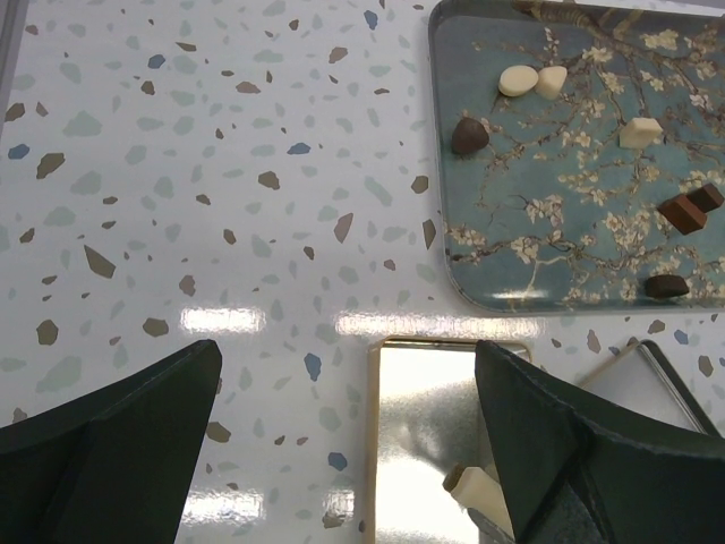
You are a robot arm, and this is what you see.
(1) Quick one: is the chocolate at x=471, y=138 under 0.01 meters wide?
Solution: No
